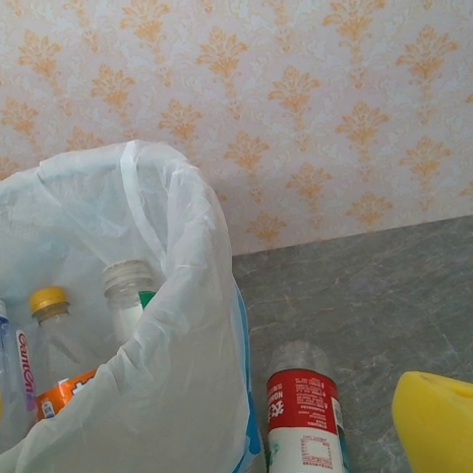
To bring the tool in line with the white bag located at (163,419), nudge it left.
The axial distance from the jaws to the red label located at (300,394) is 0.17 m.
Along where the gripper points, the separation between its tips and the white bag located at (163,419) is 0.02 m.
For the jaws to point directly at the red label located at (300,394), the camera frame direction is down.
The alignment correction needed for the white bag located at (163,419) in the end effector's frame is 0.01 m to the left and 0.04 m down.
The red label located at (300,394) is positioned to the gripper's right.
